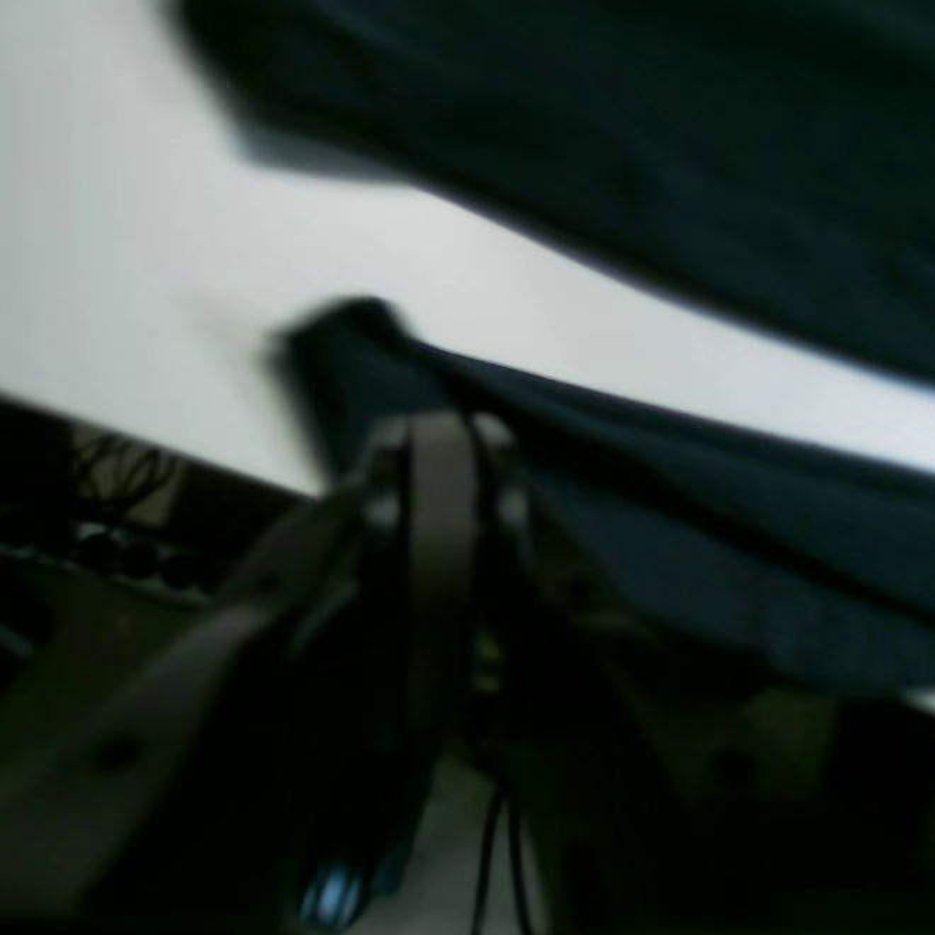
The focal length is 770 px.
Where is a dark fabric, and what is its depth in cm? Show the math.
Position in the image: (839, 565)
Edges: (761, 662), (826, 451)
Size in the image = √((826 − 761)² + (662 − 451)²) = 221 px
True size ≈ 6.1 cm
Depth = focal length × true size / size in the image = 770 × 6.1 / 221 = 21.3 cm
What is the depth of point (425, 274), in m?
0.176
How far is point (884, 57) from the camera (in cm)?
19.6
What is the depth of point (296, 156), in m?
0.165
